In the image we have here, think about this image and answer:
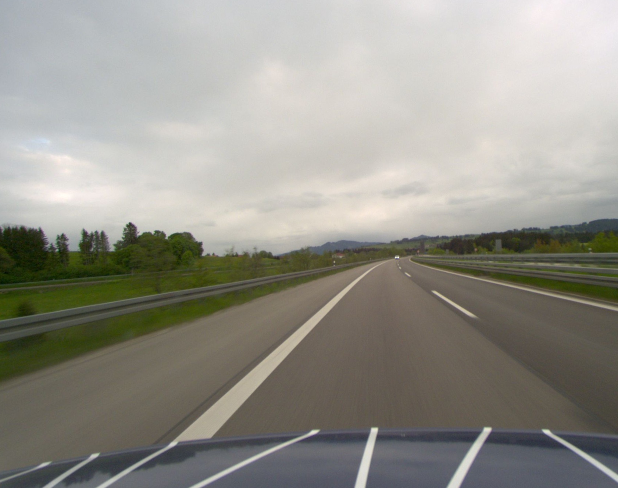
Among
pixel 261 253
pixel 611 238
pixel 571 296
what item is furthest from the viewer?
pixel 611 238

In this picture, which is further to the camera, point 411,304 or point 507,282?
point 507,282

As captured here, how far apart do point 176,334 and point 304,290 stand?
971 centimetres

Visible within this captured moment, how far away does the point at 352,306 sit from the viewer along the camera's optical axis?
11.1 m

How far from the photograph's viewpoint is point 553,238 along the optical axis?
195 ft

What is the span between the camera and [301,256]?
148ft

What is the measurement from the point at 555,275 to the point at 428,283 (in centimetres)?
673

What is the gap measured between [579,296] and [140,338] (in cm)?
1239

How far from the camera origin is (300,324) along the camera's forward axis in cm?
854

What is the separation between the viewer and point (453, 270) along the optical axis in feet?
94.0

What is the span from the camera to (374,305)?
1100 centimetres

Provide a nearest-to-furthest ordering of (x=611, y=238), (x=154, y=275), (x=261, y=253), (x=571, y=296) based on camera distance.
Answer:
(x=571, y=296) → (x=154, y=275) → (x=261, y=253) → (x=611, y=238)

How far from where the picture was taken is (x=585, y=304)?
27.3 feet

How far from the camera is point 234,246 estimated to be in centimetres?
3018

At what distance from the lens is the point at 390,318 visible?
8644 millimetres

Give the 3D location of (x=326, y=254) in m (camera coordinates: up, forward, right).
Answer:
(-2.34, 74.67, 4.31)

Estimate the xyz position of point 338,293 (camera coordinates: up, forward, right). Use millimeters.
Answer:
(-2286, 15489, 1430)

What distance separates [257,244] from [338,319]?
2697cm

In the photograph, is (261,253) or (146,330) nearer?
(146,330)

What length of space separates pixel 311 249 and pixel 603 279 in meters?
47.5

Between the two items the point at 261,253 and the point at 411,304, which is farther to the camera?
the point at 261,253

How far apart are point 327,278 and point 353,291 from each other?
12.1m

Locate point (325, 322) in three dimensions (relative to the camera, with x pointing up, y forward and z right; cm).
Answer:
(-204, 871, 47)
